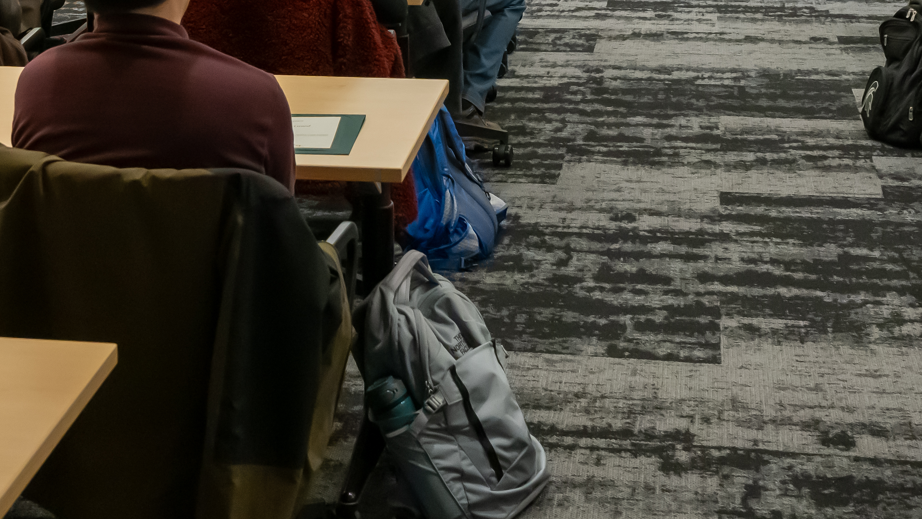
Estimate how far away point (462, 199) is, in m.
4.375
